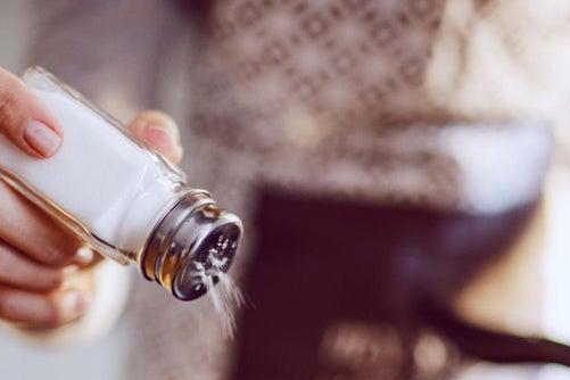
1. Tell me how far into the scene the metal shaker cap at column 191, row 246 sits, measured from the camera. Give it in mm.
about 509 mm
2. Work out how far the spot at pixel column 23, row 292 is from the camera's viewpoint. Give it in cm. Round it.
about 62 cm
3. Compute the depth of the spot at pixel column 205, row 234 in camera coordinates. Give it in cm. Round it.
about 51 cm
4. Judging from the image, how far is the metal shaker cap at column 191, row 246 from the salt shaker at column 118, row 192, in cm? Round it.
about 4 cm
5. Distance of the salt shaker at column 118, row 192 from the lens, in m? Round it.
about 0.54 m
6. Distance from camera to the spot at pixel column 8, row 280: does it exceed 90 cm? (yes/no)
no
